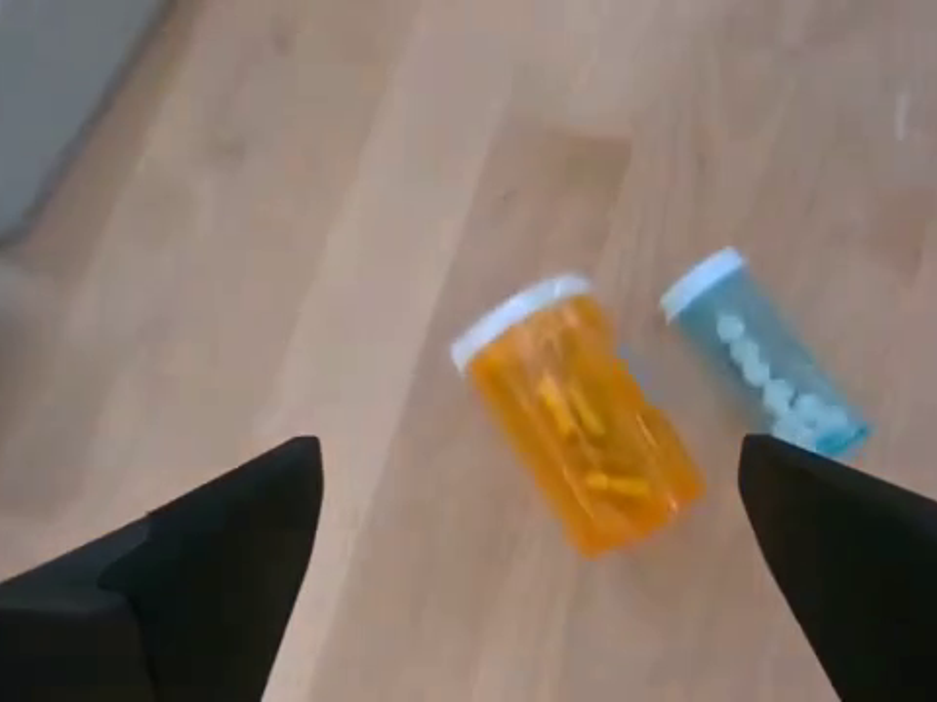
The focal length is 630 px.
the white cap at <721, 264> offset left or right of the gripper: 5.7 cm right
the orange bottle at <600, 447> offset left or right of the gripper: 2.0 cm right
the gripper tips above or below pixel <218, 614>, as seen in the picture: above
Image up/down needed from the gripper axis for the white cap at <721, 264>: up
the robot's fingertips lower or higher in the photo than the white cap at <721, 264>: lower
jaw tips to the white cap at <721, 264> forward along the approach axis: 7.6 cm
